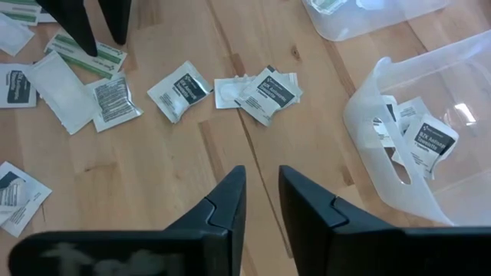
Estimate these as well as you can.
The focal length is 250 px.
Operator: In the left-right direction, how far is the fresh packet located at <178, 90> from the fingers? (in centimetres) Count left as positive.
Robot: 8.1
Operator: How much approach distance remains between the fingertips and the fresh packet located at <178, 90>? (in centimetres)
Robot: 17.1
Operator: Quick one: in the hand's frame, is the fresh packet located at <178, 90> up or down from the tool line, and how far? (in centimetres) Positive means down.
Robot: -0.8
